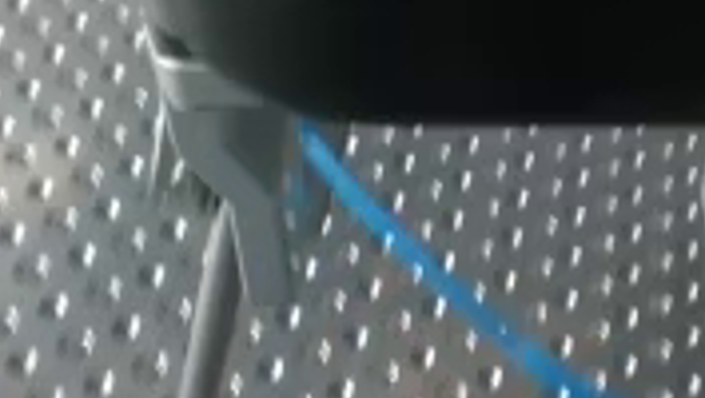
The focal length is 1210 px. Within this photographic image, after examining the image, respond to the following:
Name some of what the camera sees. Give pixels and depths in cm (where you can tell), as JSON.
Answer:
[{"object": "blue cable", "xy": [559, 388]}, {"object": "upright post", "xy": [205, 376], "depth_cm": 24.8}]

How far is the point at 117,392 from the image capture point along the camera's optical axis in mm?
312

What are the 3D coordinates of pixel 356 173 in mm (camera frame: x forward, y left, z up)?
(392, -1, 8)

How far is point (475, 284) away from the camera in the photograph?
0.366m

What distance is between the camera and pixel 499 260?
1.232 feet

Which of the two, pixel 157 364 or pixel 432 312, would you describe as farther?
pixel 432 312

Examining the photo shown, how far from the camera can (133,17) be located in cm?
42.4

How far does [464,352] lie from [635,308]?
63 mm

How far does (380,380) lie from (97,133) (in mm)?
121

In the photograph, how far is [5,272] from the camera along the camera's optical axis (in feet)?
1.090

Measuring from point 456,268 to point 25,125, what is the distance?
0.453 feet

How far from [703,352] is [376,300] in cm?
10.2

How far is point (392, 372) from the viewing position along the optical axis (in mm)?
336

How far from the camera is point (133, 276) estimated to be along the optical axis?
341mm

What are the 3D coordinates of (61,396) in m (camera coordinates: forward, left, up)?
(0.308, 0.073, -0.049)

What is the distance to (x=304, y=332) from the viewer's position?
1.110ft

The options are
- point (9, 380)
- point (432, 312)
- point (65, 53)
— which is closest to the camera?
point (9, 380)

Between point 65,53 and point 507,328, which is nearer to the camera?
point 507,328
